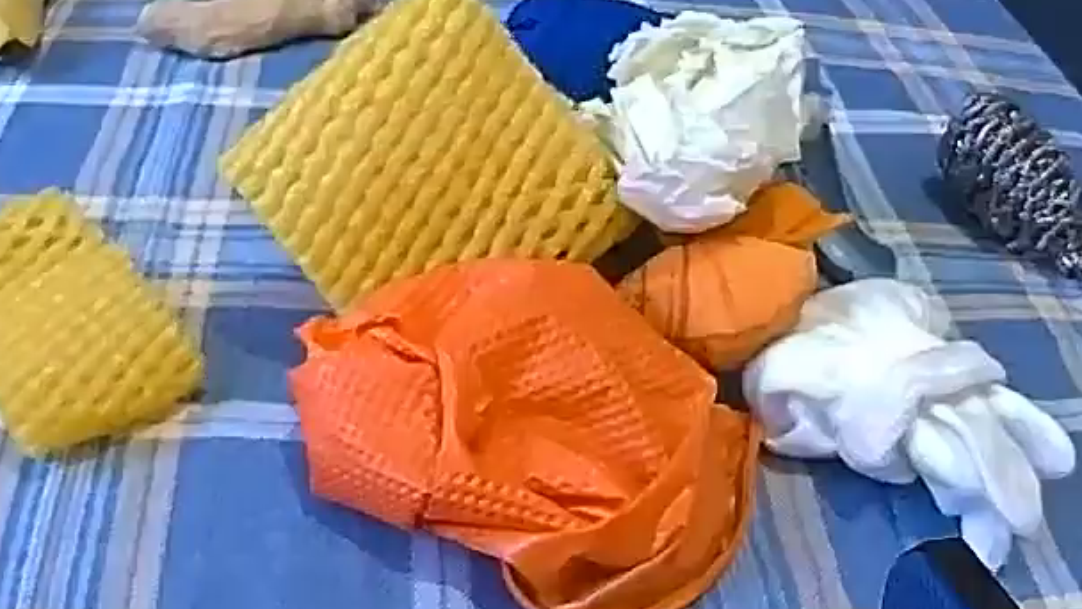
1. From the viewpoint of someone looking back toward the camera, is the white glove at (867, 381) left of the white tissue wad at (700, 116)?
yes
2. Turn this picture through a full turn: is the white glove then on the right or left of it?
right
